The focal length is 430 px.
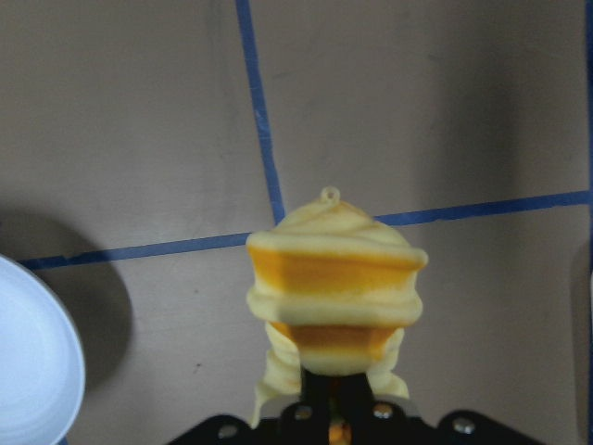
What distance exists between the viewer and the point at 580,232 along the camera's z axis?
1.072 feet

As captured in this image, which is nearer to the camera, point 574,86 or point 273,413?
point 273,413

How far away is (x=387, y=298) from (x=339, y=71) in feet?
0.74

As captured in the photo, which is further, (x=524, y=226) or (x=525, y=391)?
(x=525, y=391)

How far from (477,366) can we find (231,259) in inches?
8.83

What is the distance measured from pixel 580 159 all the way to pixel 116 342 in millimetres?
406

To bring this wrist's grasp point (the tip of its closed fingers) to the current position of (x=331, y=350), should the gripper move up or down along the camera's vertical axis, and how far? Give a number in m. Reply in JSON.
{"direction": "up", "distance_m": 0.018}

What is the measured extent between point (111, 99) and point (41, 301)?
0.621 ft

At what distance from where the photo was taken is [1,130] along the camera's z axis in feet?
1.14

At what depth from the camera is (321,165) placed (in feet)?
1.09

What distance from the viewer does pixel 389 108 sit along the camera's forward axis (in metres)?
0.32

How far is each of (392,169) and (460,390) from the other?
19.9 cm

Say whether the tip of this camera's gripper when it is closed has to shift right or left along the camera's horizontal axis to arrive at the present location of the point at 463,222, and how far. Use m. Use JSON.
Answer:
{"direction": "right", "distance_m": 0.116}

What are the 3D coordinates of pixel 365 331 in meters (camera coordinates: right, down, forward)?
(0.021, 0.033, 0.132)

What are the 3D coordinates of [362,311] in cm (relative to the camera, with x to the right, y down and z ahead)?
(1.9, 2.7, 13.0)

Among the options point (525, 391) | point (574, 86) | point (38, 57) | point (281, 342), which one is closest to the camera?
point (281, 342)

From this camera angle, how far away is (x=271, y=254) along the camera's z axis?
0.13 m

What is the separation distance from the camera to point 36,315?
382mm

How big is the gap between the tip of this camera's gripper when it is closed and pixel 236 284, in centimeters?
21.1

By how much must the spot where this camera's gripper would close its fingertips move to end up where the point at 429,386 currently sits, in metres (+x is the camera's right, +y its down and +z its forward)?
(0.100, 0.082, 0.208)

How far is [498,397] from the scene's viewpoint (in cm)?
36.4

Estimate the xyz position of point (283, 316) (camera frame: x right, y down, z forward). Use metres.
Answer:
(-0.004, 0.029, 0.131)

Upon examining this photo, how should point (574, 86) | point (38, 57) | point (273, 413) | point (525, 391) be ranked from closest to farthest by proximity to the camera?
point (273, 413), point (574, 86), point (38, 57), point (525, 391)

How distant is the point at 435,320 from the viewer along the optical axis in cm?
35.3

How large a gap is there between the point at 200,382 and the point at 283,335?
283mm

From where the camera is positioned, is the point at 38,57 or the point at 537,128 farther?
the point at 38,57

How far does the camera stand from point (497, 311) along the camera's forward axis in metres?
0.35
